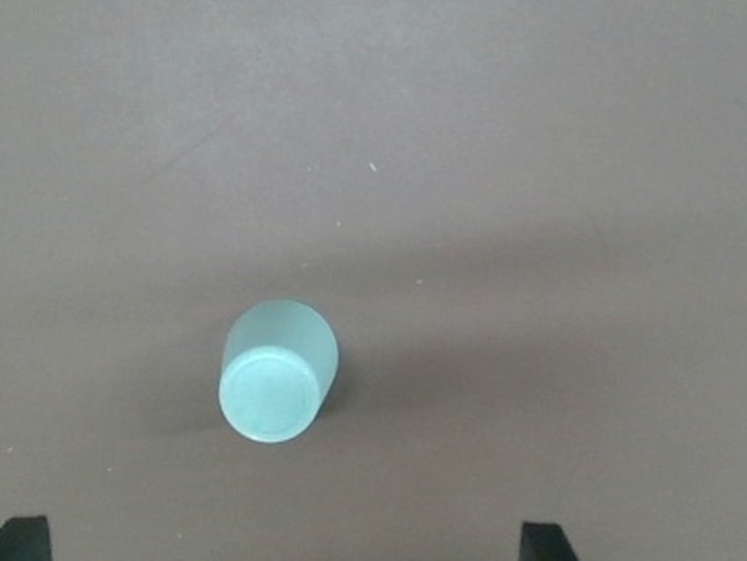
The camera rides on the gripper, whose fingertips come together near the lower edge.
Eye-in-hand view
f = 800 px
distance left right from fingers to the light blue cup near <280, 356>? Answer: 2.3 cm left, roughly.
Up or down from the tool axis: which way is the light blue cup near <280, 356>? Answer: The gripper should go down.
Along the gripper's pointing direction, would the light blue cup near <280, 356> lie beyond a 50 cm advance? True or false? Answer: False
